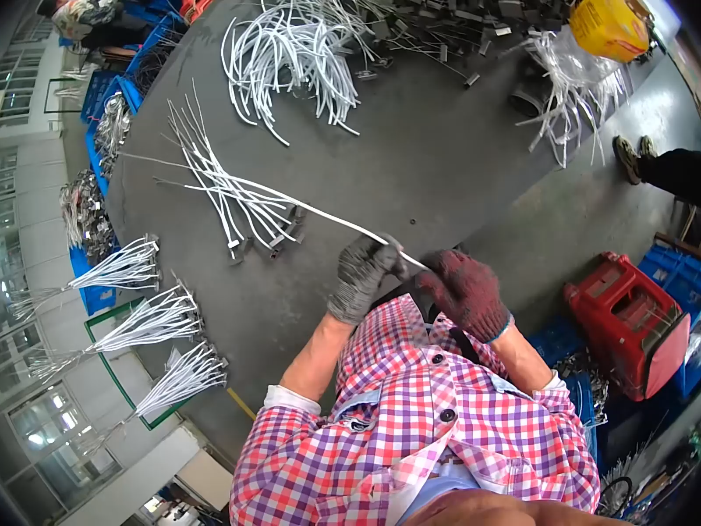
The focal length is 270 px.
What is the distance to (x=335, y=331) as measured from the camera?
35.5 centimetres

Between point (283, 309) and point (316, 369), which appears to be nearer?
point (316, 369)

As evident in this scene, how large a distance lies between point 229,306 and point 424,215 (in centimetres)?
52.5

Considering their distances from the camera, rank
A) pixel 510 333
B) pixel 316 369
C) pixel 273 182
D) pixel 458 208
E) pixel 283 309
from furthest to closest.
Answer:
1. pixel 283 309
2. pixel 273 182
3. pixel 458 208
4. pixel 316 369
5. pixel 510 333

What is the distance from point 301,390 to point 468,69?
23.25 inches

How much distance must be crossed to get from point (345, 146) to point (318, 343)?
347 mm

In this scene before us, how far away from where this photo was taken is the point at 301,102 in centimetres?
46.3

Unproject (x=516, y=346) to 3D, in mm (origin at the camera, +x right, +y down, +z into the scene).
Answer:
(217, 109, 291)

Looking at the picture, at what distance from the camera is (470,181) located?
1.381 feet

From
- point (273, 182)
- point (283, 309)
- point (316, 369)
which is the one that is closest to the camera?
point (316, 369)

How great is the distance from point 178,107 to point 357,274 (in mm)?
703

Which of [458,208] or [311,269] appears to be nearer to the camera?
[458,208]

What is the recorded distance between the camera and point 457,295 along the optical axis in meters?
0.294

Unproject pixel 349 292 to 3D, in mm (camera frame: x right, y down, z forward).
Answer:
(-2, 37, 336)

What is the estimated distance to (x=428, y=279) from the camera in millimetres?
312

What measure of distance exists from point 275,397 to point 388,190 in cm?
39.2

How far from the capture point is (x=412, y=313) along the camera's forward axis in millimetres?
462

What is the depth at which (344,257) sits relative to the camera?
34.9 centimetres

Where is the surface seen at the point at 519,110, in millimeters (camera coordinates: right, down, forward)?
(300, -265, 347)

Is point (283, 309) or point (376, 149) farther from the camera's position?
point (283, 309)

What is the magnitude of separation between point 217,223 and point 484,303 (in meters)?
0.583

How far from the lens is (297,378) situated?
14.02 inches

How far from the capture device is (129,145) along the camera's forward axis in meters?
0.660
